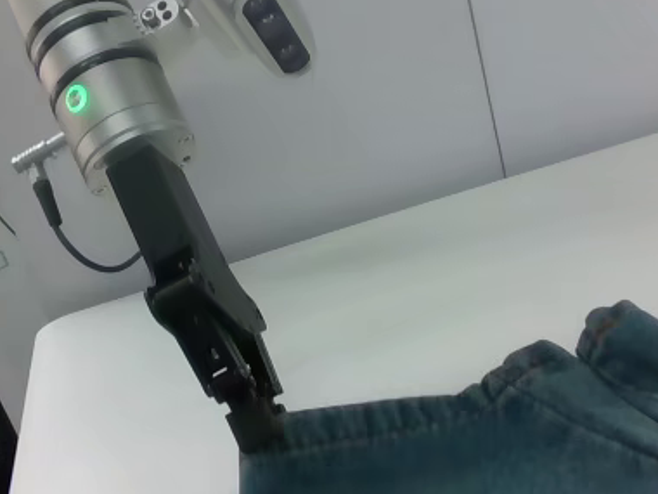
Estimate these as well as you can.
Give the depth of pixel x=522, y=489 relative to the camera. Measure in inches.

17.0 inches.

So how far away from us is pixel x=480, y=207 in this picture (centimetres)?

81.7 centimetres.

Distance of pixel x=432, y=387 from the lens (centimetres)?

55.3 centimetres.

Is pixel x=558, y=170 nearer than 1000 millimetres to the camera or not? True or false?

True.

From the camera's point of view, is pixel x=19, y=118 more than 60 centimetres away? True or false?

True.

